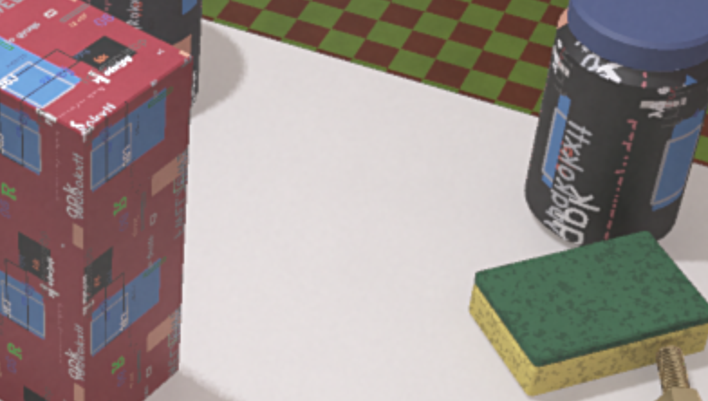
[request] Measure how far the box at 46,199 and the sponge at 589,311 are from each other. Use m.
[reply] 0.255 m
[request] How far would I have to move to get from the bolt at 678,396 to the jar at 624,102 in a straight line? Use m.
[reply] 0.129 m
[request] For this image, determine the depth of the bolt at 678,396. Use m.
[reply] 0.761 m
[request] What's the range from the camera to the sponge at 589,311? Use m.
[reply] 0.787 m
